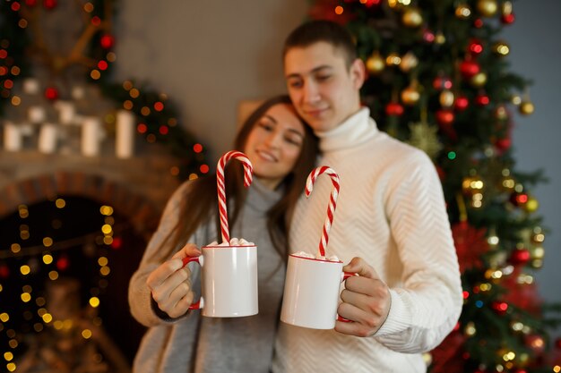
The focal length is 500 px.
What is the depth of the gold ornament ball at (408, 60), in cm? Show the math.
Endpoints: (401, 69), (415, 56)
Physical size ≈ 7.9 cm
Apparent size = √((415 - 401)² + (69 - 56)²) = 19 px
Depth = focal length × physical size / apparent size = 500 × 7.9 / 19 = 207.9 cm
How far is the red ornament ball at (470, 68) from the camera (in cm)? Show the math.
Endpoints: (459, 68), (480, 68)
Physical size ≈ 8.6 cm
Apparent size = 480 - 459 = 21 px
Depth = focal length × physical size / apparent size = 500 × 8.6 / 21 = 204.8 cm
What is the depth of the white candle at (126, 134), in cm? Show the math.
Endpoints: (126, 110), (124, 158)
Physical size ≈ 25.6 cm
Apparent size = √((126 - 124)² + (158 - 110)²) = 48 px
Depth = focal length × physical size / apparent size = 500 × 25.6 / 48 = 266.7 cm
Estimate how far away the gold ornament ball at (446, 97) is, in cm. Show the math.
Endpoints: (446, 89), (446, 107)
Physical size ≈ 7.2 cm
Apparent size = 107 - 89 = 18 px
Depth = focal length × physical size / apparent size = 500 × 7.2 / 18 = 200.0 cm
